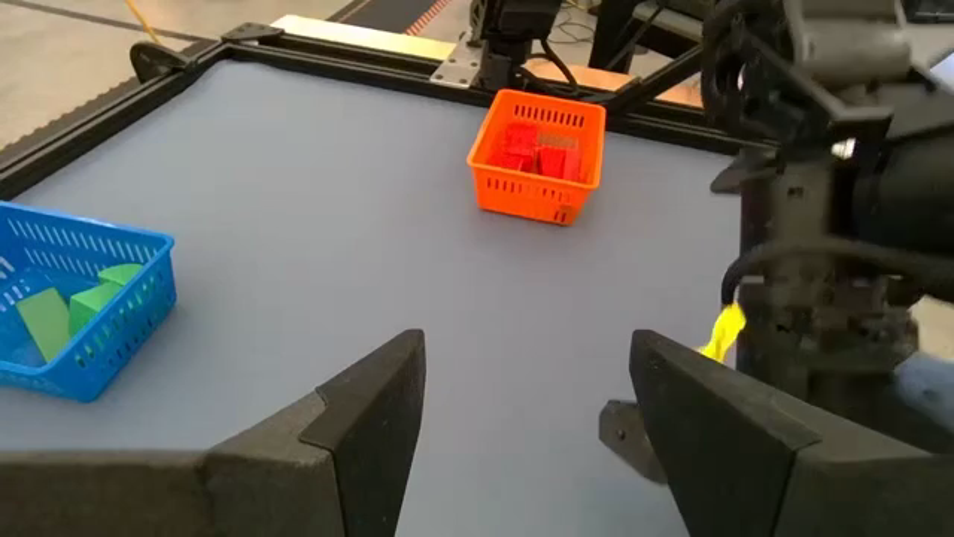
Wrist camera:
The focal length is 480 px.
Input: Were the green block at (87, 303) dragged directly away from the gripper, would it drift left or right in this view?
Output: Left
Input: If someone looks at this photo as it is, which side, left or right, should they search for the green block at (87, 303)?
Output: Left
